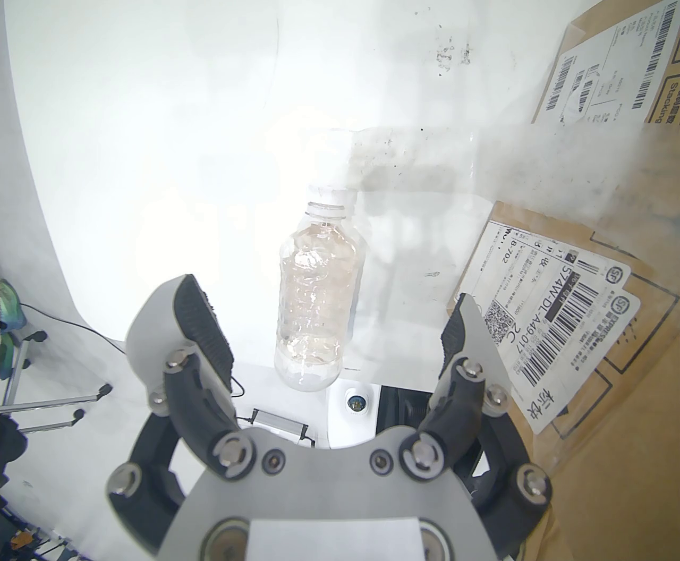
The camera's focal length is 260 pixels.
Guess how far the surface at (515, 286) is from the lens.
It's roughly 0.159 metres from the lens.
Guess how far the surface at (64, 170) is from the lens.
It's roughly 0.238 metres from the lens.
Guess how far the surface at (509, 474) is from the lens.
It's roughly 0.065 metres from the lens.
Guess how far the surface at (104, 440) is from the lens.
It's roughly 1.497 metres from the lens.
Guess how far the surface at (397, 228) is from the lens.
It's roughly 0.223 metres from the lens.
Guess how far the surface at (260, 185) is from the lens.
It's roughly 0.223 metres from the lens.
